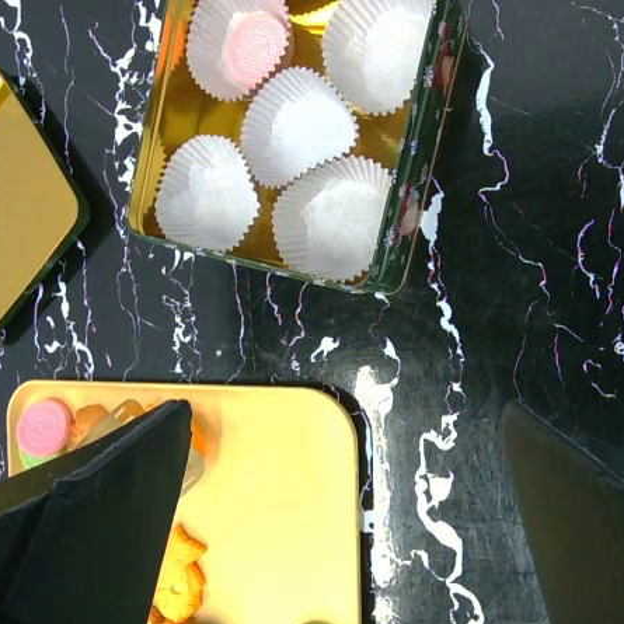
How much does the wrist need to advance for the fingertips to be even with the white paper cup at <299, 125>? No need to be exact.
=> 22 centimetres.
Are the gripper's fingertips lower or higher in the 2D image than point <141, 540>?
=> Higher.
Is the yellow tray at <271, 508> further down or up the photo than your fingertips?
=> Down.
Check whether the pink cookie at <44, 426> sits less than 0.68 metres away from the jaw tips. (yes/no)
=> Yes.
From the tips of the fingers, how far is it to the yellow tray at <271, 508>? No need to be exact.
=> 24 centimetres.
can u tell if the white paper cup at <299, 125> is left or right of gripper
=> Left.
